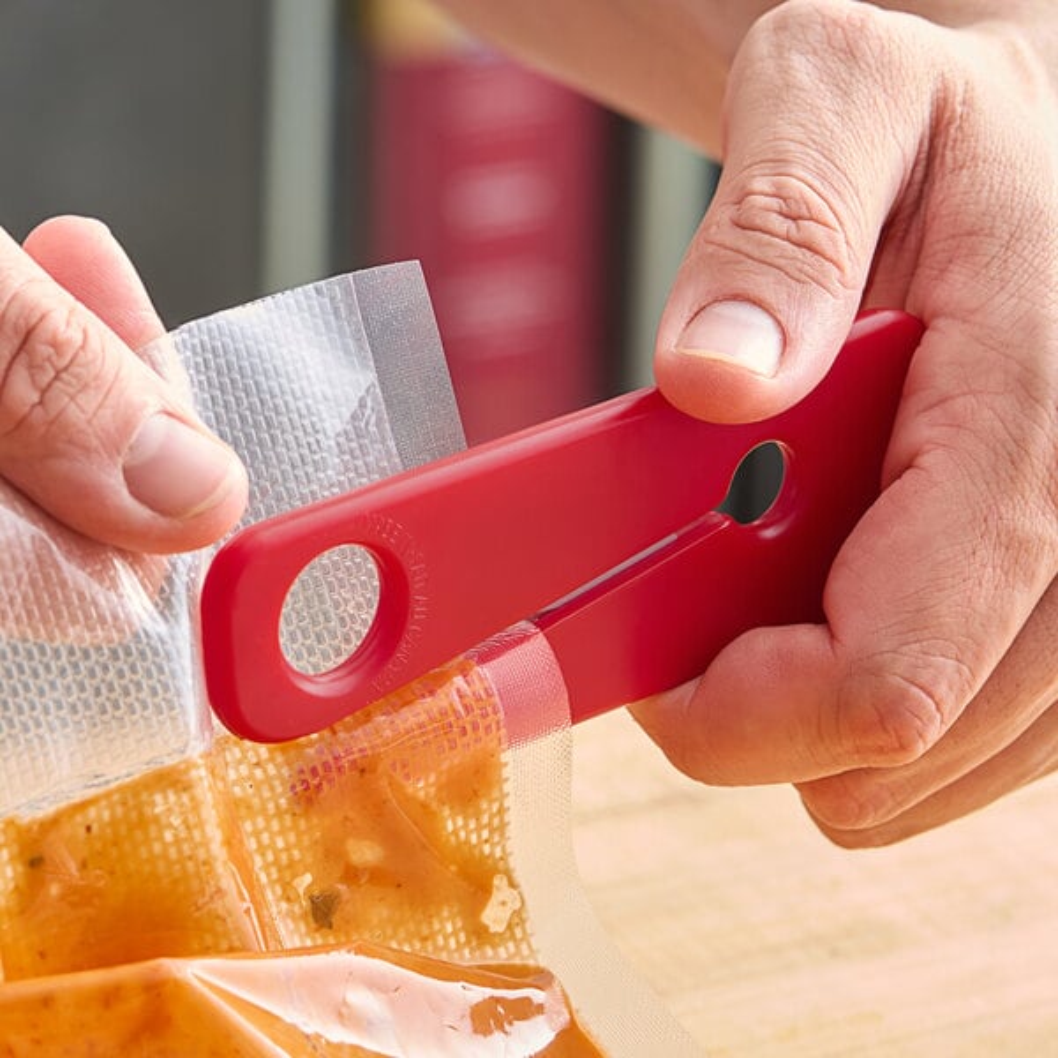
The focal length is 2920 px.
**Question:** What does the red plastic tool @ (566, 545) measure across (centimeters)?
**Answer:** Probably around 4.4 cm.

